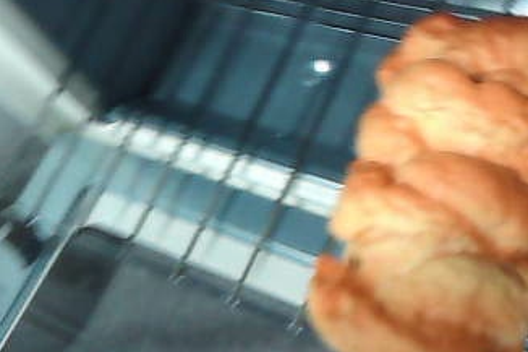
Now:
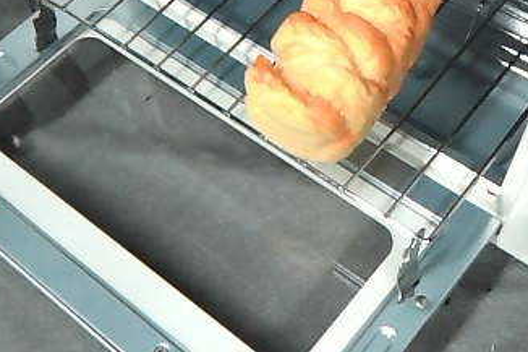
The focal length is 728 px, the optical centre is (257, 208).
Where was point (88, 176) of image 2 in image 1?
out of view
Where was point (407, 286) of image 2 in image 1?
out of view
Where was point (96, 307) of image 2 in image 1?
out of view
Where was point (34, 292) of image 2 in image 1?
out of view
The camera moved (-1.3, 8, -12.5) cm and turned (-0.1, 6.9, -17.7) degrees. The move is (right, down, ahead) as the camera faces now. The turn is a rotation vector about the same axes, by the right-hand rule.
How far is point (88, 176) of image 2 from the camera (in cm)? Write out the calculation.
Same point in image 1: out of view, so can't triangulate
Estimated depth ≈ 43.0 cm
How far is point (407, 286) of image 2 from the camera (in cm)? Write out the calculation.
Same point in image 1: out of view, so can't triangulate
Estimated depth ≈ 35.7 cm
